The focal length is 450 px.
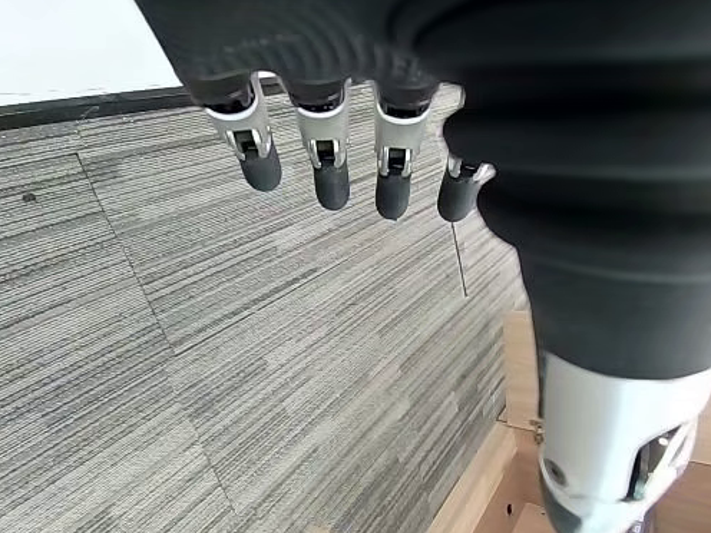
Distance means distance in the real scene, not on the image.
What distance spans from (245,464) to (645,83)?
78.8 cm

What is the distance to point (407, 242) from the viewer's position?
1089mm

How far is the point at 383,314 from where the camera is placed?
1.01 metres

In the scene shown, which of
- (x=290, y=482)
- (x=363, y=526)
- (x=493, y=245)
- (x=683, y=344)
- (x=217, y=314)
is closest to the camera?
(x=683, y=344)

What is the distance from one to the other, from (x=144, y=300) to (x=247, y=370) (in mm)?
202

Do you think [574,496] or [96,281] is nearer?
[574,496]

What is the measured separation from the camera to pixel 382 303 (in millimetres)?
1008

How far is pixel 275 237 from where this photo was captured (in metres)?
0.80

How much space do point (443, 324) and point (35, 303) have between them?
91.7cm

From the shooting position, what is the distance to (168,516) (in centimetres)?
62.6

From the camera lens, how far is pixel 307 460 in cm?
82.2

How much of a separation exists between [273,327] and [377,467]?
44.2 cm

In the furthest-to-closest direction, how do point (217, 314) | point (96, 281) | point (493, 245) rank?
point (493, 245) → point (217, 314) → point (96, 281)

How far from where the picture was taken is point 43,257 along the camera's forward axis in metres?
0.55

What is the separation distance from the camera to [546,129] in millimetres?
56

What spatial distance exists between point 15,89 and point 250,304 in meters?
0.40

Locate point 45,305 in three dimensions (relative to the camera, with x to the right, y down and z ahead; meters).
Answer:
(-0.371, 0.048, 0.542)

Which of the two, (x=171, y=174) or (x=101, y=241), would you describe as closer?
(x=101, y=241)

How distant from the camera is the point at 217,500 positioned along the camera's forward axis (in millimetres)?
681

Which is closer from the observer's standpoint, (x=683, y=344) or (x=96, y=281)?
(x=683, y=344)

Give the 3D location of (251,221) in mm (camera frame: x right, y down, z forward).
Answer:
(-173, -73, 761)

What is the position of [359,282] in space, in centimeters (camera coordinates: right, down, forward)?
(0.8, 3.6, 95.1)

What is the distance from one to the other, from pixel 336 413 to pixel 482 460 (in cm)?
65.9
